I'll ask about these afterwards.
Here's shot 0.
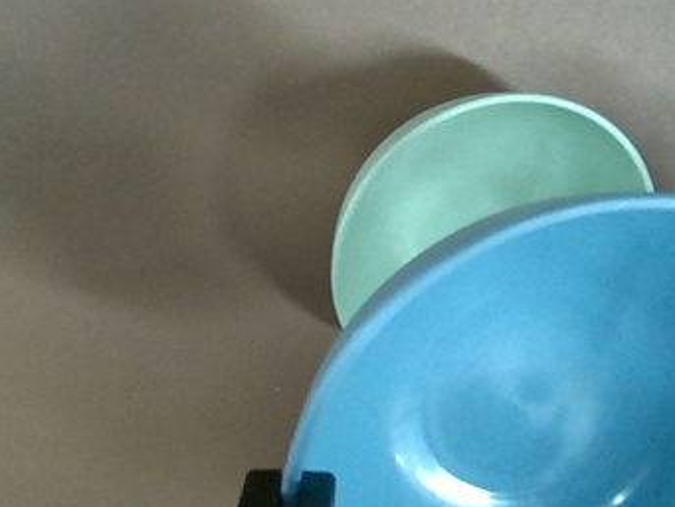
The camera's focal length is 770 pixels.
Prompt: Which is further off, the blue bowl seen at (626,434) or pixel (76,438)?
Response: Pixel (76,438)

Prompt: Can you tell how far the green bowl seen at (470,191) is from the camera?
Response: 32.9 centimetres

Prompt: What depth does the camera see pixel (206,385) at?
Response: 36.6 centimetres

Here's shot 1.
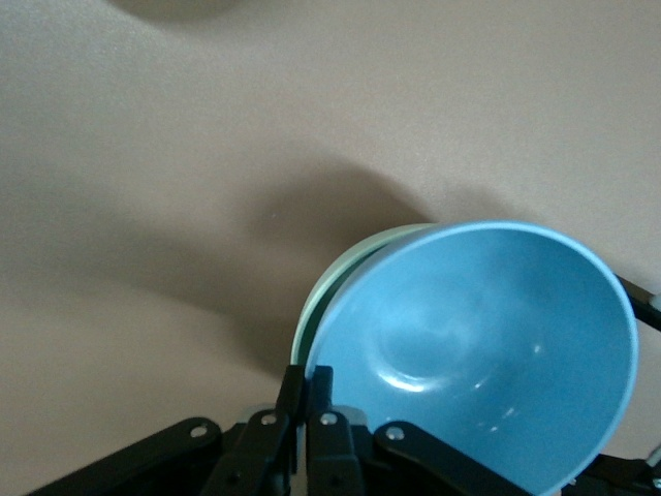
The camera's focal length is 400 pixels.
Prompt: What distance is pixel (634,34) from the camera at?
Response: 21.8 centimetres

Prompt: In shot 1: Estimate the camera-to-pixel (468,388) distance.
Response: 20.1 centimetres

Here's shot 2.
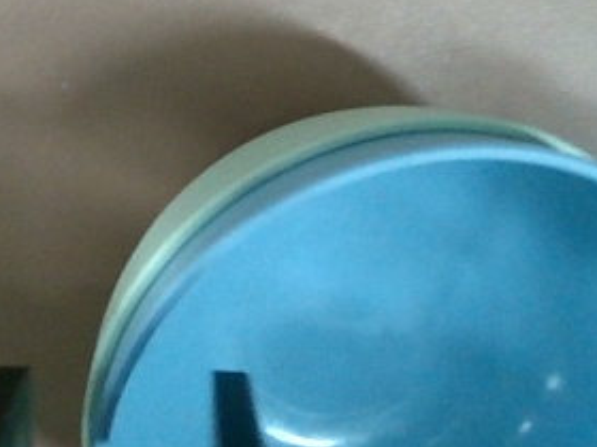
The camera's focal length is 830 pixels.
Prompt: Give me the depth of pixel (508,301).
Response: 22.1 centimetres

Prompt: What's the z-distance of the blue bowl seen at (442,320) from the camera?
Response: 22.8 centimetres

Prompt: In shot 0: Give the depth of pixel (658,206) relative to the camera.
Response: 14.0 centimetres

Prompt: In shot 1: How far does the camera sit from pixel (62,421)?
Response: 23.3 centimetres

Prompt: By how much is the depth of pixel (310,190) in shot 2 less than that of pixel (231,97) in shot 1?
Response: 4.7 centimetres

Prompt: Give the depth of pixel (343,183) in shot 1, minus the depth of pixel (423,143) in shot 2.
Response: 5.8 centimetres

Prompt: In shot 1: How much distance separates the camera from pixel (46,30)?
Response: 17.6 centimetres

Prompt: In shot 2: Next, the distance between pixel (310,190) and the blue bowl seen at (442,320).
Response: 9.2 centimetres

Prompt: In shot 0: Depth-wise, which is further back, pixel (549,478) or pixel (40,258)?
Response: Pixel (40,258)

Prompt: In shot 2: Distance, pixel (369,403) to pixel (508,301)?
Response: 4.6 centimetres

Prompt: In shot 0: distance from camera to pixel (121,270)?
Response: 33.5 centimetres

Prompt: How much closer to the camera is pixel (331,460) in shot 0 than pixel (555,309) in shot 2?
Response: 4.0 centimetres

